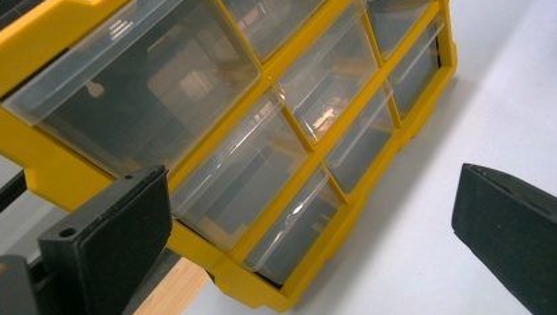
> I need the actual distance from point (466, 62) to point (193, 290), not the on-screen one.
19.9 in
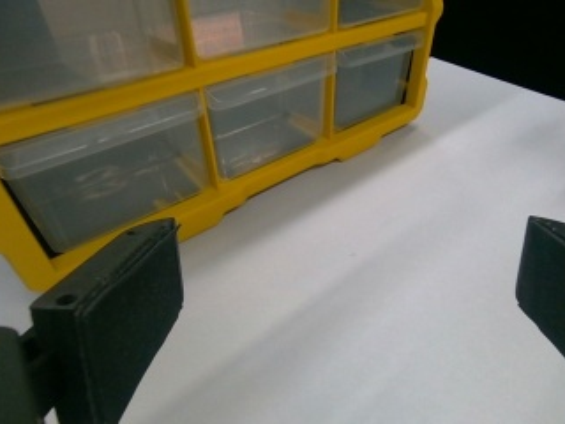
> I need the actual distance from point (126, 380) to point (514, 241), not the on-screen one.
11.8 in
